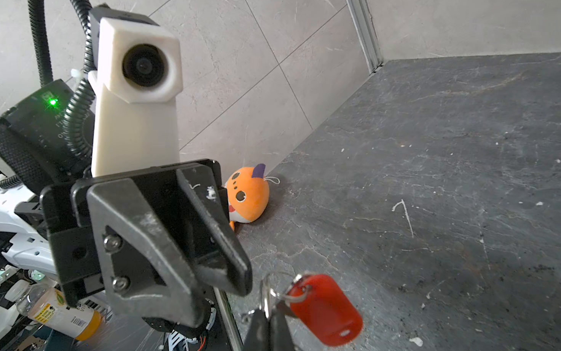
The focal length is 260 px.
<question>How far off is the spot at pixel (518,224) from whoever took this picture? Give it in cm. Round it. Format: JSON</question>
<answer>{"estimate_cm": 32}</answer>
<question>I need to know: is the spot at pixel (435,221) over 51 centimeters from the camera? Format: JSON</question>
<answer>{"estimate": false}</answer>
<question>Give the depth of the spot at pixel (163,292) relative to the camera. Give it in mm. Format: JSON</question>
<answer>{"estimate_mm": 120}</answer>
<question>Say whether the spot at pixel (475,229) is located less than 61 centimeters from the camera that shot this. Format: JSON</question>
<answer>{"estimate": true}</answer>
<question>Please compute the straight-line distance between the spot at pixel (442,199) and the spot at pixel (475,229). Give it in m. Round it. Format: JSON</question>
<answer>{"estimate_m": 0.06}</answer>
